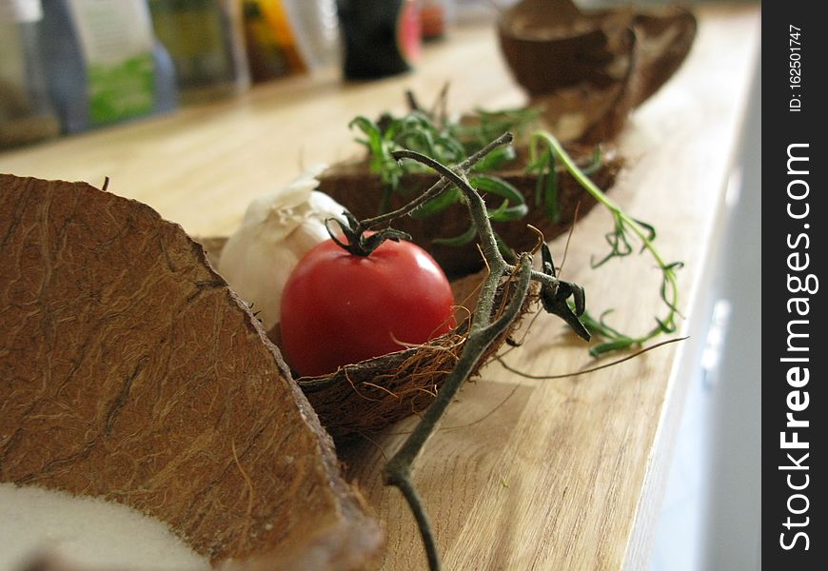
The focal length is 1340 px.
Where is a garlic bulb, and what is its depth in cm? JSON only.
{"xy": [277, 242], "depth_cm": 50.2}
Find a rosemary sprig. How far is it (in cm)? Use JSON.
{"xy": [617, 249], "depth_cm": 55.0}
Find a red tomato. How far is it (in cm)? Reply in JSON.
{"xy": [361, 305], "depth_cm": 44.0}
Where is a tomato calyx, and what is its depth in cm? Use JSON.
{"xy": [362, 235], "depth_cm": 44.8}
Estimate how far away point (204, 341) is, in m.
0.395
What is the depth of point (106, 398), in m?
0.410
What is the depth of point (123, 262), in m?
0.411
